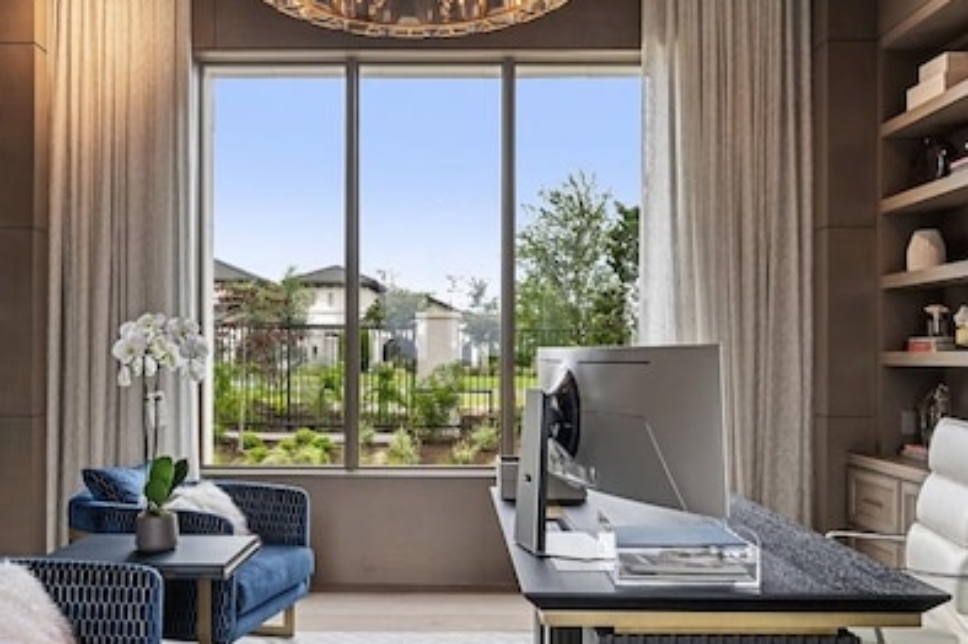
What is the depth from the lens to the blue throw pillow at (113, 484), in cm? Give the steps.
Edges: (82, 481), (145, 477)
Actual size parallel to the image plane ≈ 25.3 cm
Apparent size = √((145 - 82)² + (481 - 477)²) = 63 px
Focal length ≈ 970 px
Distance from the camera = focal length × actual size / apparent size = 970 × 25.3 / 63 = 389.5 cm
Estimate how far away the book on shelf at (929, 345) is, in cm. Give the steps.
Edges: (905, 347), (959, 346)
Actual size parallel to the image plane ≈ 24.7 cm
Apparent size = √((959 - 905)² + (347 - 346)²) = 54 px
Distance from the camera = focal length × actual size / apparent size = 970 × 24.7 / 54 = 443.7 cm
